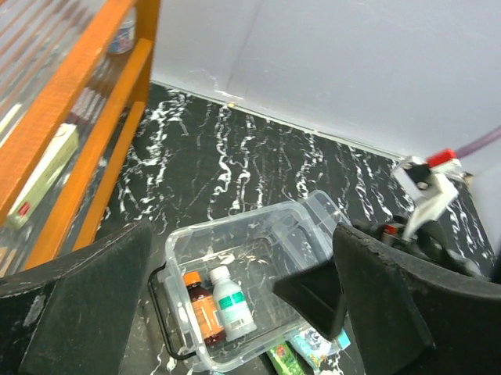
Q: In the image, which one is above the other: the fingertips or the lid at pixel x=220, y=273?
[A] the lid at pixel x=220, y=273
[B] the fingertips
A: B
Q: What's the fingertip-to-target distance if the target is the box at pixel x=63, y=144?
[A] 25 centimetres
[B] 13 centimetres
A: A
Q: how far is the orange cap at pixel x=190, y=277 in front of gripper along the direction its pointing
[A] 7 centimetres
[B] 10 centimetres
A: B
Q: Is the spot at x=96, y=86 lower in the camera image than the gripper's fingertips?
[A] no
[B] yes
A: A
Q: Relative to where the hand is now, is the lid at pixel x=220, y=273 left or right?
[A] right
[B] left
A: B
